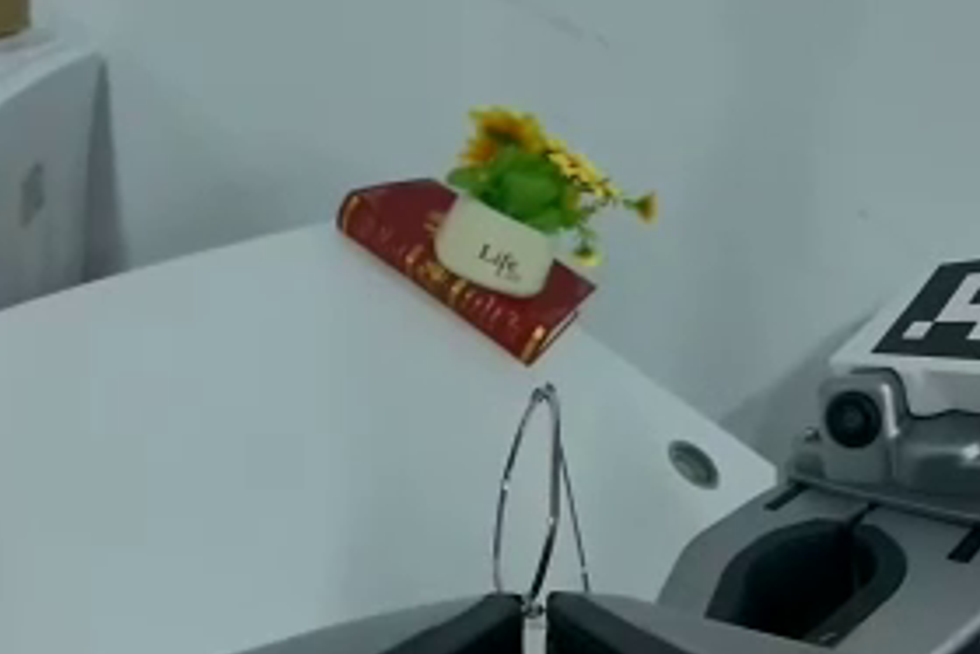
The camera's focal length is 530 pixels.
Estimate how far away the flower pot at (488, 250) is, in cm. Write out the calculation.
True size ≈ 11.5 cm
Edge pixels: (443, 225), (543, 275)
Size in pixels = √((543 - 443)² + (275 - 225)²) = 112 px
Distance = focal length · true size / size in pixels = 530 · 11.5 / 112 = 54.4 cm
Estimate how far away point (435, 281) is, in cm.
55.4
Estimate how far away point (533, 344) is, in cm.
54.0
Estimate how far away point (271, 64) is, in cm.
59.1
